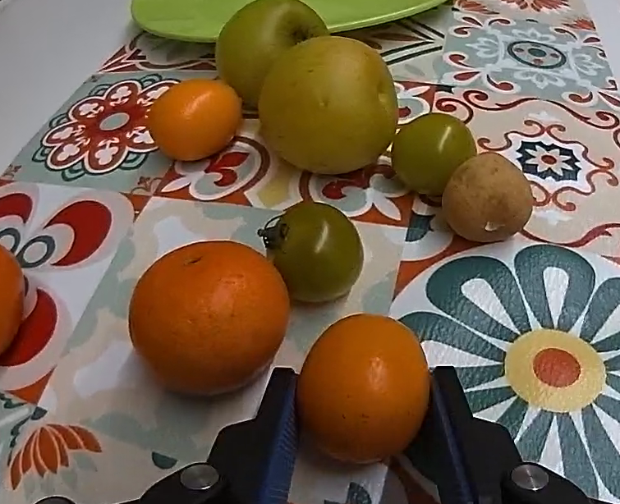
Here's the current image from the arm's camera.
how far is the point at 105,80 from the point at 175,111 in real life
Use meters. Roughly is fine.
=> 0.12 m
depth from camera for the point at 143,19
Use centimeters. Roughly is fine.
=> 27 cm
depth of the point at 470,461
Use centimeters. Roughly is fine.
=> 8 cm
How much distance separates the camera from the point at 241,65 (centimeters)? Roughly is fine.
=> 19 cm
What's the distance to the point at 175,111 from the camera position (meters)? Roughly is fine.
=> 0.19 m
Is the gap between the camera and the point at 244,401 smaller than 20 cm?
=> yes
